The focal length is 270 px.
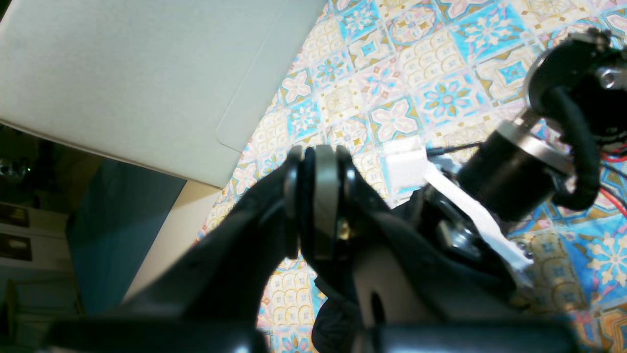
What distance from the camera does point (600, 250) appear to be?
0.951ft

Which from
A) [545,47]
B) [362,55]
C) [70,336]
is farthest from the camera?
[362,55]

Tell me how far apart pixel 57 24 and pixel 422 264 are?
1.708ft

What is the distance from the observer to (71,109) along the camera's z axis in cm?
39.4

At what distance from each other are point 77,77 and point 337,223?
1.602 ft

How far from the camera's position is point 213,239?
0.222ft

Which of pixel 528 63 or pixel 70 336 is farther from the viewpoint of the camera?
pixel 528 63

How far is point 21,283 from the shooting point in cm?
206.6

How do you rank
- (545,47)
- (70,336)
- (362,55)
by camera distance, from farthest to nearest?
(362,55) → (545,47) → (70,336)

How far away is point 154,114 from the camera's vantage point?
0.48 meters

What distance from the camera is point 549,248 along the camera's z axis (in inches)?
12.36

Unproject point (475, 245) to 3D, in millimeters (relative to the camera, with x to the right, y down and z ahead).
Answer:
(125, 53, 211)

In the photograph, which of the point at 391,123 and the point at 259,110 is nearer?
the point at 391,123

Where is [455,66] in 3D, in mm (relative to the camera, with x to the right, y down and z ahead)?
(222, -182, 430)

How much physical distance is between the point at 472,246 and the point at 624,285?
0.719ft

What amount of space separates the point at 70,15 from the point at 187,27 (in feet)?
0.51

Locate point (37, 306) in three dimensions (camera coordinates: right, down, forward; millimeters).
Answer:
(-2174, 983, 2008)

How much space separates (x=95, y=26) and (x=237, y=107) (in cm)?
26.2

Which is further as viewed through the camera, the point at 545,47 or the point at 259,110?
the point at 259,110

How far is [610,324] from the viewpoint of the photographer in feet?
0.89

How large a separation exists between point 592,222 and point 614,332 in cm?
11.4

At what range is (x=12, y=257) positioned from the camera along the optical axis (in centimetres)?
217.4

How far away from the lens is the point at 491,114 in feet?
1.27
